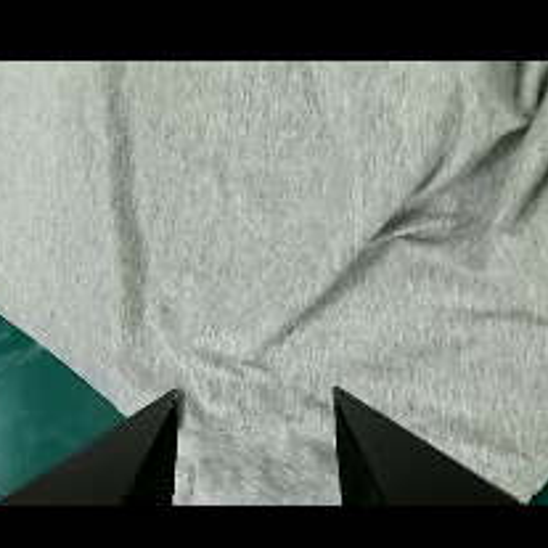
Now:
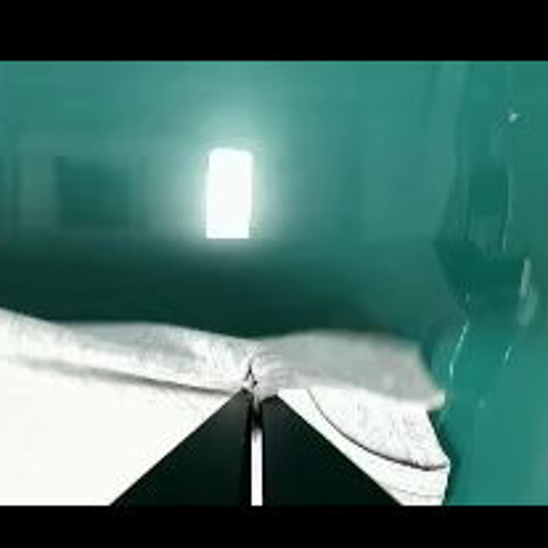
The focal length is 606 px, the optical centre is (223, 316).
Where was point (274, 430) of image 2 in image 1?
on the gripper
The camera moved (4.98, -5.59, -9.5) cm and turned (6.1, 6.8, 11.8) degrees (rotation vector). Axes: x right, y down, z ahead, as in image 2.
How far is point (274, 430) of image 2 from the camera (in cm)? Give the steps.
In image 1: it moves with the camera, so can't triangulate
Depth ≈ 14.0 cm
